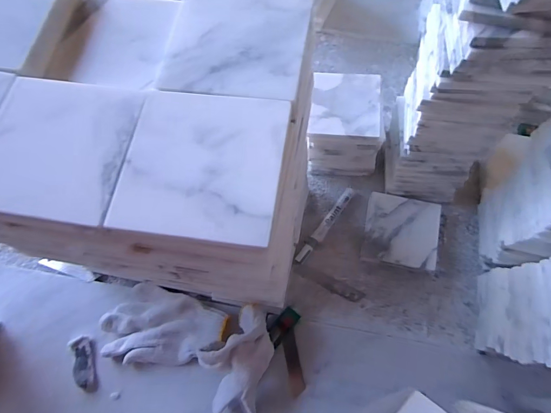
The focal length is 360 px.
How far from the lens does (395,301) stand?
518 millimetres

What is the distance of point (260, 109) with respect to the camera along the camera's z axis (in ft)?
0.780

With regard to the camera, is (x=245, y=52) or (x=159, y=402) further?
(x=159, y=402)

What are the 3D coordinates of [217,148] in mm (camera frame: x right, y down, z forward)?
(-37, -37, 230)

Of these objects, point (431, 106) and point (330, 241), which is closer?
point (431, 106)

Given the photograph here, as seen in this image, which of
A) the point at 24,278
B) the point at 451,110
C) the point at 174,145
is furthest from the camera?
the point at 24,278

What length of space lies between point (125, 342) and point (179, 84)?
0.398m

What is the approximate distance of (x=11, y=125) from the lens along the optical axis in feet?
0.822

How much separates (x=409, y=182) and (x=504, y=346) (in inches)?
9.63

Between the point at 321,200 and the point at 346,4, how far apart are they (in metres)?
0.412

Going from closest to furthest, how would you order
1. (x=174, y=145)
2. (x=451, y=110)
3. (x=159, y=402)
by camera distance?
(x=174, y=145) < (x=451, y=110) < (x=159, y=402)

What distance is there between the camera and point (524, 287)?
391mm

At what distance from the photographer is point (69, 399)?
0.494 m

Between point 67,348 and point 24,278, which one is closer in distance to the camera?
point 67,348

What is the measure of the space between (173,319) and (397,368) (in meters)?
0.314

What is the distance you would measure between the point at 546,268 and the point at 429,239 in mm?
169

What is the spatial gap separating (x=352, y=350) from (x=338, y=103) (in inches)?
13.48

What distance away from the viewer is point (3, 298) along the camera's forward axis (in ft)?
1.852

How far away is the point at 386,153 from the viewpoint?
1.867 feet

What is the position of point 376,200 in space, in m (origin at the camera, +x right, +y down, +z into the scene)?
(0.154, -0.010, 0.547)

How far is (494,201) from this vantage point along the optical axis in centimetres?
48.6

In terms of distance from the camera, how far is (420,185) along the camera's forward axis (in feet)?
1.774

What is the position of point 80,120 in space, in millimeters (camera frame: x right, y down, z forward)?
(-131, -58, 246)
